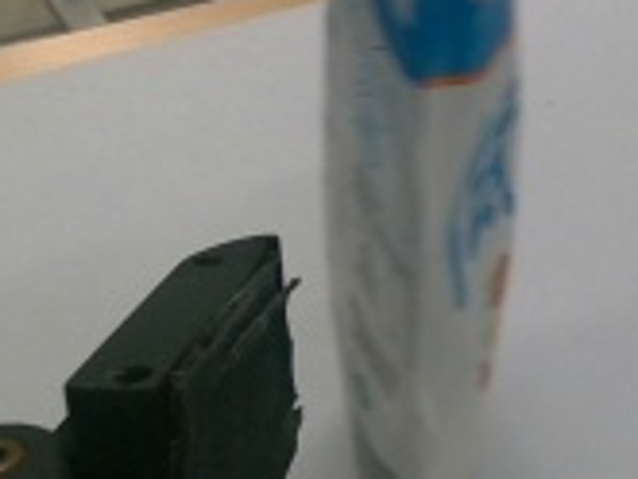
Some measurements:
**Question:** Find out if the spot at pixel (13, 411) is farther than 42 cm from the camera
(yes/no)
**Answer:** no

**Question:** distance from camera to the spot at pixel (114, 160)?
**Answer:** 34.9 cm

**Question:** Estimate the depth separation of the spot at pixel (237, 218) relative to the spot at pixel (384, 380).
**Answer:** 15.4 cm

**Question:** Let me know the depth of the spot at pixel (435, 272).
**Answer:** 14.3 cm

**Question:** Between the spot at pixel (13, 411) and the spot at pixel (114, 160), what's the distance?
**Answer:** 12.0 cm

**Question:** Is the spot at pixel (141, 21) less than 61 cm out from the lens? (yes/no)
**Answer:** yes

